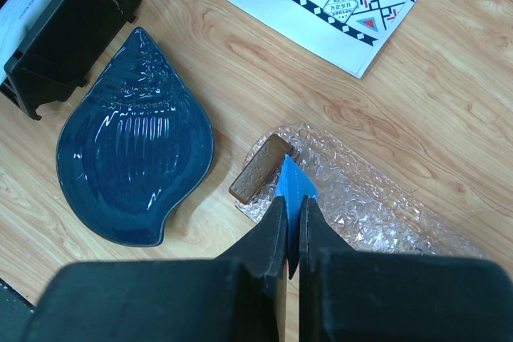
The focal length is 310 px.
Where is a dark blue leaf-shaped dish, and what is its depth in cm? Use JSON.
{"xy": [135, 149], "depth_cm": 31.0}
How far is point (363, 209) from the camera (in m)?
0.31
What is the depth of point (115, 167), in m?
0.31
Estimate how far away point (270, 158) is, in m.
0.24
